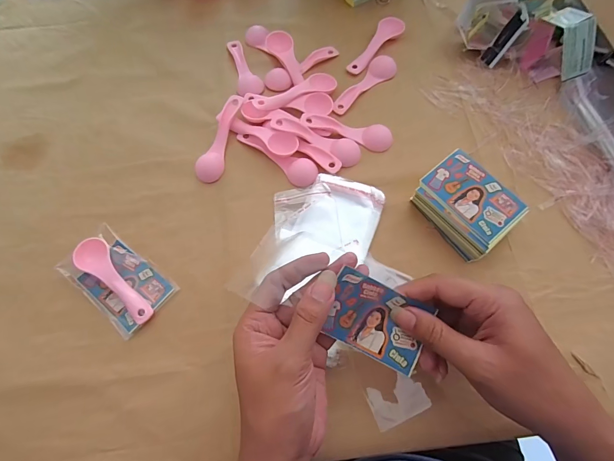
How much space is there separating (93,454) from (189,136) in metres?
0.351

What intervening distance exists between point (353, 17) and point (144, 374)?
54.0 centimetres

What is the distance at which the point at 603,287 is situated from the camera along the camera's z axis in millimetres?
331

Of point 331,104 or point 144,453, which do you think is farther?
point 331,104

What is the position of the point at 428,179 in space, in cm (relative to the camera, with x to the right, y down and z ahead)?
(12.6, -5.3, 34.3)

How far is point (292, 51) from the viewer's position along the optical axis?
1.434ft

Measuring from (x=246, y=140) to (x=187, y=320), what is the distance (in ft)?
0.715

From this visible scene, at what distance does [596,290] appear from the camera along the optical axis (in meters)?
0.329

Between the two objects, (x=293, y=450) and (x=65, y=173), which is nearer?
(x=293, y=450)

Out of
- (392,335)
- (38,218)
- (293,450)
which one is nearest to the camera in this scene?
(293,450)

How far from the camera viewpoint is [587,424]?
0.208 metres

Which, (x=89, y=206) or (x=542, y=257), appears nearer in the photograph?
(x=542, y=257)

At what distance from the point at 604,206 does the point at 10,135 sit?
2.373 feet

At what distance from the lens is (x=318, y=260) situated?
0.265m

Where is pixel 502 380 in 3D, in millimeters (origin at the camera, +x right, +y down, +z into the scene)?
(130, 100, 220)

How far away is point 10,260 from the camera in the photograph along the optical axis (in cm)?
36.4

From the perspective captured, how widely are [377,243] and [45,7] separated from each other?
640 millimetres

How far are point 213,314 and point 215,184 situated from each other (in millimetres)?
151

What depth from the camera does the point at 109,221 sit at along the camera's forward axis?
1.228 ft

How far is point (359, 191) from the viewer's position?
36.7cm

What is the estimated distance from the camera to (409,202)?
1.222ft

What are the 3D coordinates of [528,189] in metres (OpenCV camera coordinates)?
(0.249, -0.046, 0.372)

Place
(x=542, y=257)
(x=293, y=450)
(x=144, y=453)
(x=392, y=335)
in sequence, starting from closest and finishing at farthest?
(x=293, y=450) < (x=392, y=335) < (x=144, y=453) < (x=542, y=257)
